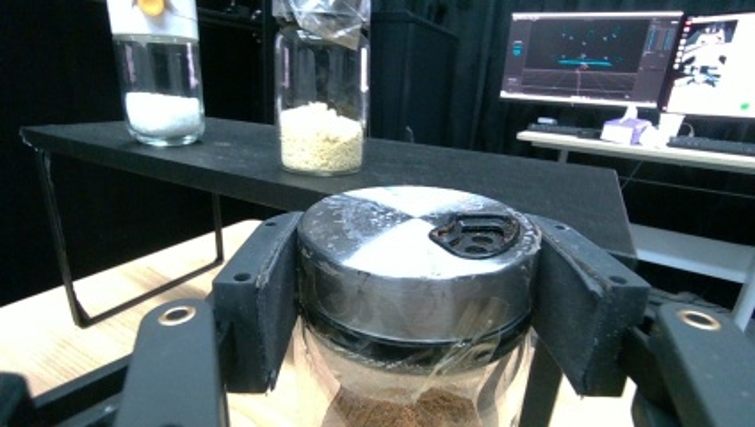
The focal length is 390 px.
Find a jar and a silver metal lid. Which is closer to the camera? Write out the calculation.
Jar: pixel (321, 66), depth: about 21.8 cm
Silver metal lid: pixel (417, 257), depth: about 6.6 cm
Compare the depths: 6.6 < 21.8
Closer: silver metal lid
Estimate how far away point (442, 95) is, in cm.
197.3
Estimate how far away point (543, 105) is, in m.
1.84
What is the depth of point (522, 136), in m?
1.40
